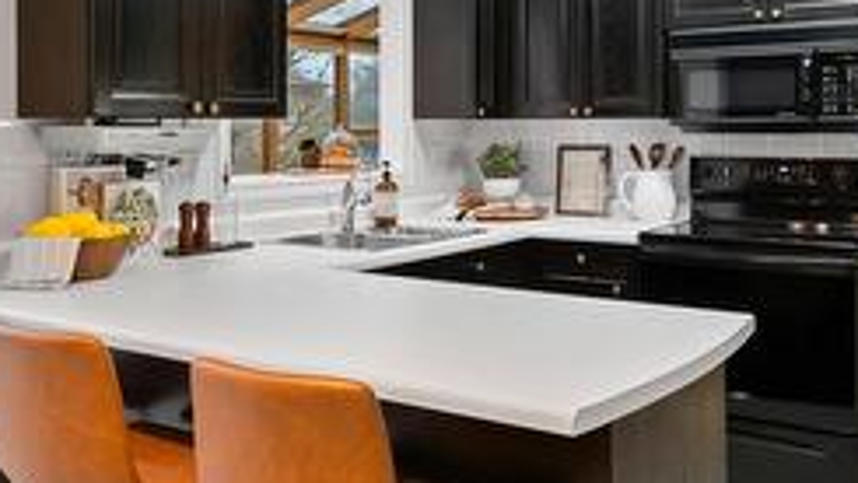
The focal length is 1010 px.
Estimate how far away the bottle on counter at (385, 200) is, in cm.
411.7
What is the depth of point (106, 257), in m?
2.774
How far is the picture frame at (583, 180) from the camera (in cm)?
466.4
